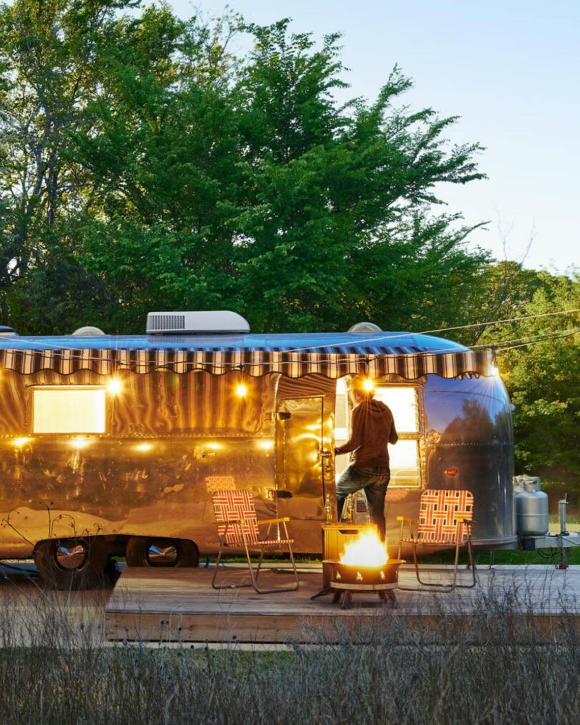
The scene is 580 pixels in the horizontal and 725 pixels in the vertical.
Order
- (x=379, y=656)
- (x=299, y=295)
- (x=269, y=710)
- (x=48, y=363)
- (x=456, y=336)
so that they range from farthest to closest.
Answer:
(x=456, y=336), (x=299, y=295), (x=48, y=363), (x=379, y=656), (x=269, y=710)

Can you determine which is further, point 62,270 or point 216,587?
point 62,270

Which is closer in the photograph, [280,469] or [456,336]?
[280,469]

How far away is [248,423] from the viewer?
10.2m

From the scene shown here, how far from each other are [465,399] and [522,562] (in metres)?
3.80

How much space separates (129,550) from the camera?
10.4m

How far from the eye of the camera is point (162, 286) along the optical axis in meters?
19.4

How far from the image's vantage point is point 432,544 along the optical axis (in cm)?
930

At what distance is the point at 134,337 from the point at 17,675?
20.0ft

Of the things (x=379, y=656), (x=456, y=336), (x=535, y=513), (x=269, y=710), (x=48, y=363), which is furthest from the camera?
(x=456, y=336)

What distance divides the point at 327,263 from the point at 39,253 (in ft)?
25.1

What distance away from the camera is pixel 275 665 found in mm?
5668

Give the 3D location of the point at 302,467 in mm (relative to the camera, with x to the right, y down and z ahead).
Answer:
(129, 1045, 10125)

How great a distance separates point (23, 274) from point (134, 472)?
49.1ft

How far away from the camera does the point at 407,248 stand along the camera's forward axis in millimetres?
20547

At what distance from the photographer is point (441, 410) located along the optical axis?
1052 cm

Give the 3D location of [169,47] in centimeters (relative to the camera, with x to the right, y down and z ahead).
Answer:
(-318, -829, 2681)

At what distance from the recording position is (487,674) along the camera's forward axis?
467 cm

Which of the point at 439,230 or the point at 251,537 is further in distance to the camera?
the point at 439,230

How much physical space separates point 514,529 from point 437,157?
12902 mm

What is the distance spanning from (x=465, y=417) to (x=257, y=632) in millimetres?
3983

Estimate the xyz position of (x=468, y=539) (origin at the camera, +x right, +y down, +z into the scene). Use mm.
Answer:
(1628, 1612, 9312)

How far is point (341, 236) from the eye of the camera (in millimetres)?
19547
